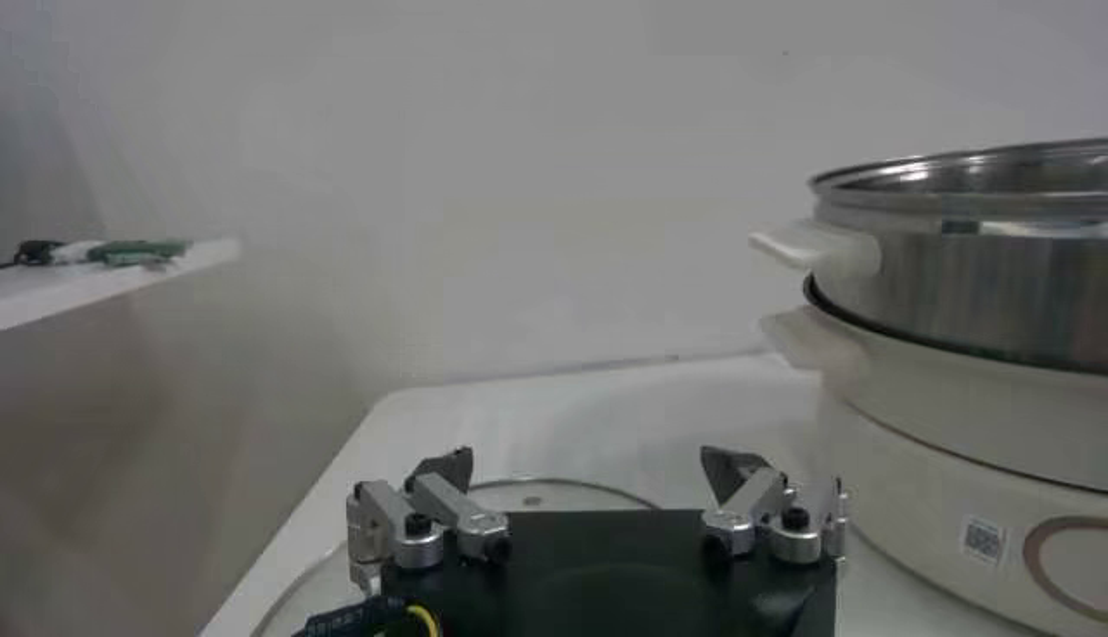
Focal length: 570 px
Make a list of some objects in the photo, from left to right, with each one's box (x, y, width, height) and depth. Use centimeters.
white shelf: [0, 239, 241, 92]; 36.0 cm
stainless steel steamer pot: [751, 138, 357, 236]; 24.0 cm
white electric cooker: [751, 140, 357, 497]; 26.3 cm

